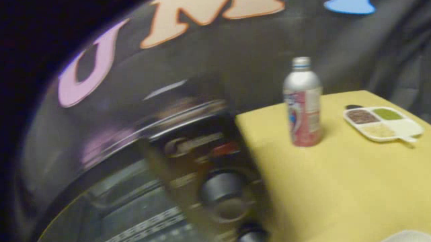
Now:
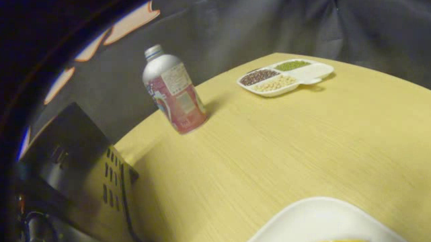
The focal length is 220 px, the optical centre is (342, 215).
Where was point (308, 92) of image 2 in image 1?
[403, 146]
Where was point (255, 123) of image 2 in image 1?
[365, 161]
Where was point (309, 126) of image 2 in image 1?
[406, 177]
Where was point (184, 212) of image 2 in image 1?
[308, 215]
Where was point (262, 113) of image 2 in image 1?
[370, 154]
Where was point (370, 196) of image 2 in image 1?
out of view
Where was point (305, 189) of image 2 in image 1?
[404, 224]
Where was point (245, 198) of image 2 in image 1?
[362, 219]
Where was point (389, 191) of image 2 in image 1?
out of view
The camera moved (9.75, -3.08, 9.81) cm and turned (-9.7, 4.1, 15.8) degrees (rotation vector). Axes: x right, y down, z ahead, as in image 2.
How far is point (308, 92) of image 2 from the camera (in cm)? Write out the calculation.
Same point in image 1: (403, 146)
Lens distortion: too large to triangulate
Depth by eye ≈ 31.5 cm
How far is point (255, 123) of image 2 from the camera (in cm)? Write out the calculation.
Same point in image 1: (365, 161)
Lens distortion: too large to triangulate
Depth by eye ≈ 26.9 cm
